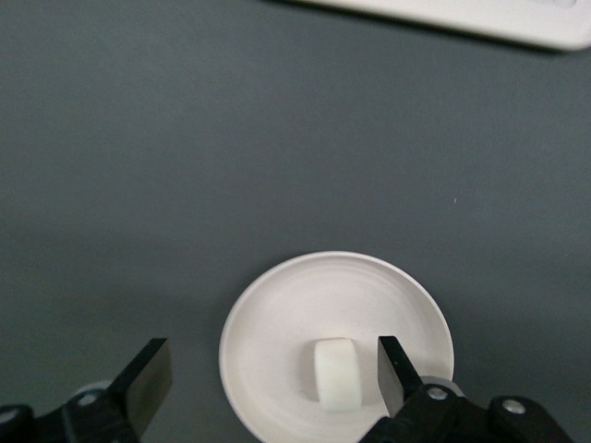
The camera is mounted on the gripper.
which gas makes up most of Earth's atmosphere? Nitrogen
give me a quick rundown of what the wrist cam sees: A round dish with a small whitish block-like piece on it sits on a plain dark surface, near the bottom of the view. Two black gripper fingers come in from the bottom, and the right one overlaps the dish. Part of a pale object with a rounded corner shows at the top right.
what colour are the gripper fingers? Black
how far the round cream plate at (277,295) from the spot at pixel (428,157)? about 17.2 cm
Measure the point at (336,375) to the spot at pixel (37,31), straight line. about 38.8 cm
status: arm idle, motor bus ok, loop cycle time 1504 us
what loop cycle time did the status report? The reported loop cycle time is 1504 us.
